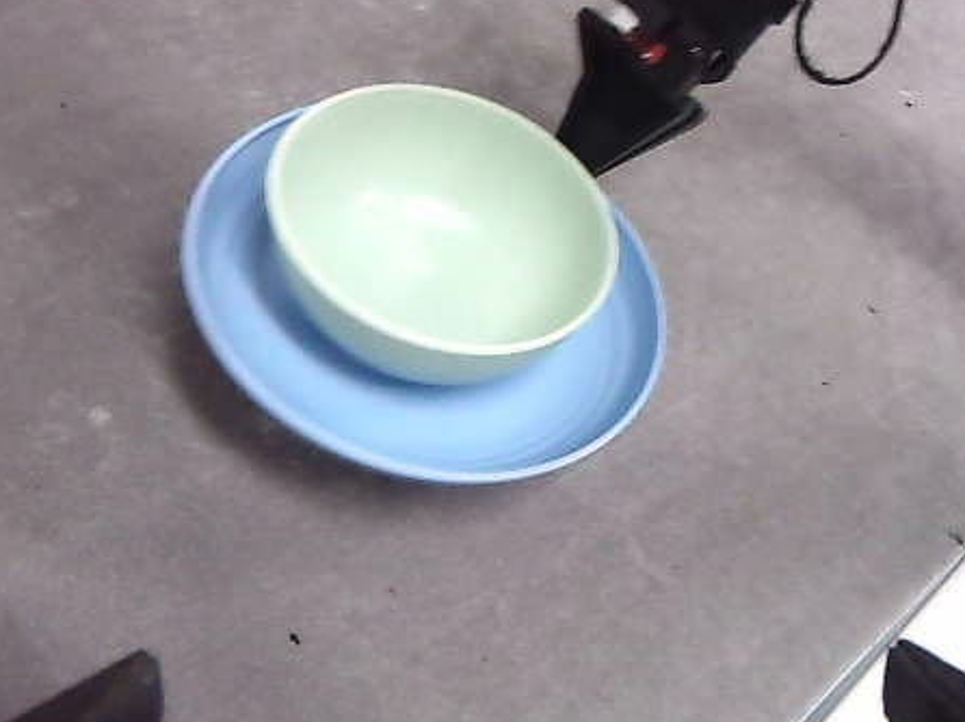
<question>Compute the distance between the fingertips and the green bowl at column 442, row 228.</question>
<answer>Straight-line range from the fingertips to the green bowl at column 442, row 228: 37.8 cm.</answer>
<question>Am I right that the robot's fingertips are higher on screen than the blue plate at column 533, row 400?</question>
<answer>No.</answer>
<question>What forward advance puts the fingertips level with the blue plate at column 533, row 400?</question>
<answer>Along the tool axis, the blue plate at column 533, row 400 sits beyond the tool tip by 32.4 cm.</answer>
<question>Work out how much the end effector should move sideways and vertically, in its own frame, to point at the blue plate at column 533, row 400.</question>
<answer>The sideways and vertical offset from the gripper's axis to the blue plate at column 533, row 400 is 0.2 cm right and 7.1 cm down.</answer>
